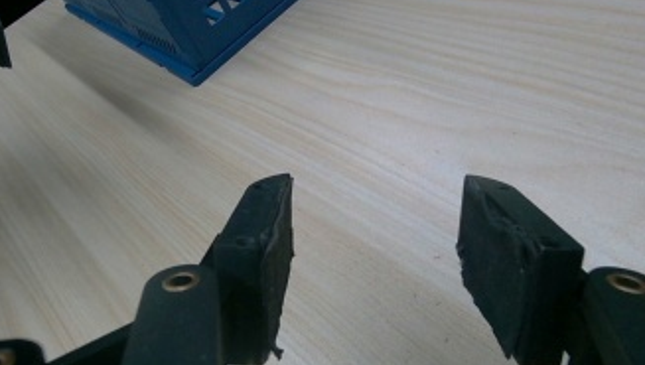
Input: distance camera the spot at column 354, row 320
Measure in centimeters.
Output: 15.7 cm
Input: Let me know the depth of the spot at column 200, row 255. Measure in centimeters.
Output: 19.5 cm
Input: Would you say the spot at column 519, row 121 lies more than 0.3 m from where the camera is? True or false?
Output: False
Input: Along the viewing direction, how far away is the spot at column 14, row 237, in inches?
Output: 9.6 in
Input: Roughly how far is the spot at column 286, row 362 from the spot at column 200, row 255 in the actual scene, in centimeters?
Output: 6.6 cm
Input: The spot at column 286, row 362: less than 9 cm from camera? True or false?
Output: False
